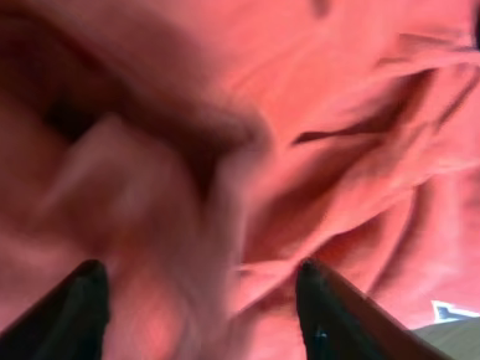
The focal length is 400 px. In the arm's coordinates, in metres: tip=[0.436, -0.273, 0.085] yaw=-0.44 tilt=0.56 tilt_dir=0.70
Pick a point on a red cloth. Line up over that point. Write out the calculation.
Red cloth: pixel (313, 130)
Where the gripper would land: (157, 226)
Offset right in the picture ~ 0.077 m
Offset up in the picture ~ 0.041 m
Picture right, in the arm's axes = (cos(yaw), sin(yaw)) = (cos(-0.44), sin(-0.44)) = (0.905, -0.426)
Picture up, in the arm's axes = (-sin(yaw), cos(yaw)) = (0.426, 0.905)
Move = offset right * picture right + offset up * picture up = 0.077 * (0.905, -0.426) + 0.041 * (0.426, 0.905) = (0.087, 0.004) m
Target = tip + move = (0.436, -0.273) + (0.087, 0.004) = (0.523, -0.269) m
Distance to move = sqrt(0.087**2 + 0.004**2) = 0.087 m
Already lined up (within 0.02 m)? 0.087 >= 0.02, so no
